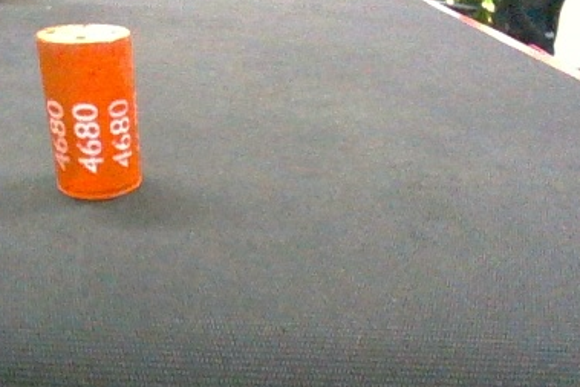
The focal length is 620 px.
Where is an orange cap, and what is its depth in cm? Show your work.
Position in the image: (86, 58)
Edges: (48, 116), (135, 106)
Apparent size = √((135 - 48)² + (116 - 106)²) = 88 px
Real size ≈ 4.3 cm
Distance from the camera = focal length · real size / apparent size = 620 · 4.3 / 88 = 30.3 cm
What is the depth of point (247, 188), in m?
0.346
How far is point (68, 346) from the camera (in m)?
0.231
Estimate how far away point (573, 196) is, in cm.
35.1
